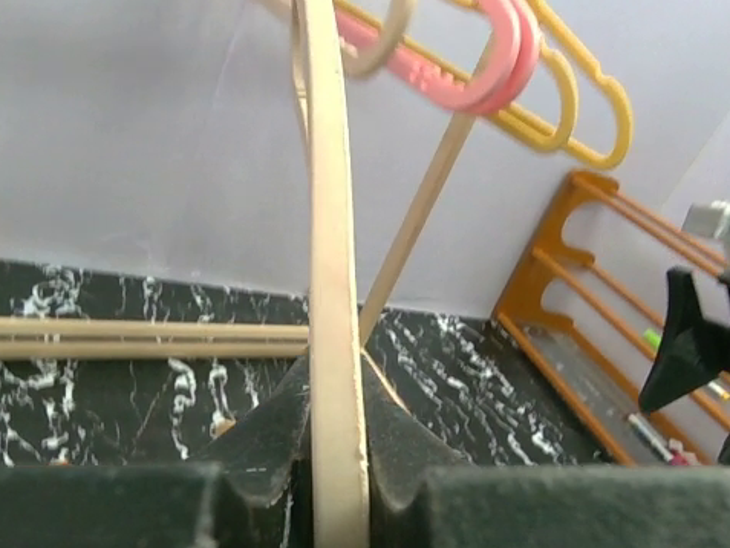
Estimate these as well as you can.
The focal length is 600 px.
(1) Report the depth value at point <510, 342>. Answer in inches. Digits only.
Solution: 40.6
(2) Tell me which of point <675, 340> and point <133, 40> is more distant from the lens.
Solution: point <133, 40>
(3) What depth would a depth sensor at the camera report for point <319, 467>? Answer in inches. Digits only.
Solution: 3.2
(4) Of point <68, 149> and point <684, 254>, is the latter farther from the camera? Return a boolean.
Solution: true
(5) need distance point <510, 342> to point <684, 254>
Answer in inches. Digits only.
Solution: 11.9
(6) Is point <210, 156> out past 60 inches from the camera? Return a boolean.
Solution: false
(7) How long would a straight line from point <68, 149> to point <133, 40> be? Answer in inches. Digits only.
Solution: 5.8
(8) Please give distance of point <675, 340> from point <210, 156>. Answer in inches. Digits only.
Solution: 21.7
